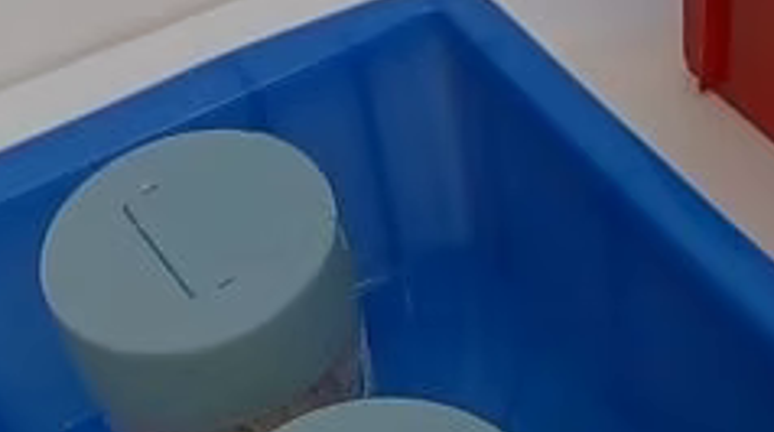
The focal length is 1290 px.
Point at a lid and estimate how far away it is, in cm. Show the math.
Pixel: (200, 267)
Edges: (70, 346), (337, 212)
Size in the image = sqrt((337 - 70)**2 + (346 - 212)**2) = 299 px
Physical size ~ 4.3 cm
Distance from the camera = focal length * physical size / size in the image = 1290 * 4.3 / 299 = 18.6 cm
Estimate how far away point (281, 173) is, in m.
0.199
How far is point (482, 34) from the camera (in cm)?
25.2
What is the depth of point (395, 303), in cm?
28.9
